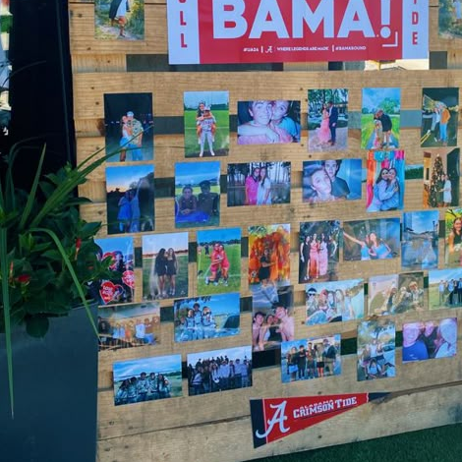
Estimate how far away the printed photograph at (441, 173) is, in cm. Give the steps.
Endpoints: (441, 150), (441, 207)
Physical size ≈ 16.4 cm
Size in pixels = 207 − 150 = 57 px
Focal length ≈ 730 px
Depth = focal length × physical size / size in pixels = 730 × 16.4 / 57 = 210.0 cm
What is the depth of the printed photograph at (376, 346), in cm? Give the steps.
Endpoints: (376, 319), (376, 380)
Physical size ≈ 17.9 cm
Size in pixels = 380 − 319 = 61 px
Depth = focal length × physical size / size in pixels = 730 × 17.9 / 61 = 214.2 cm
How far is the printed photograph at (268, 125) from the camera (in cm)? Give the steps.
Endpoints: (237, 123), (300, 123)
Physical size ≈ 17.0 cm
Size in pixels = 300 − 237 = 63 px
Depth = focal length × physical size / size in pixels = 730 × 17.0 / 63 = 197.0 cm
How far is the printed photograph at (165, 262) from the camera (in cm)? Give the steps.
Endpoints: (165, 233), (165, 299)
Physical size ≈ 17.3 cm
Size in pixels = 299 − 233 = 66 px
Depth = focal length × physical size / size in pixels = 730 × 17.3 / 66 = 191.3 cm
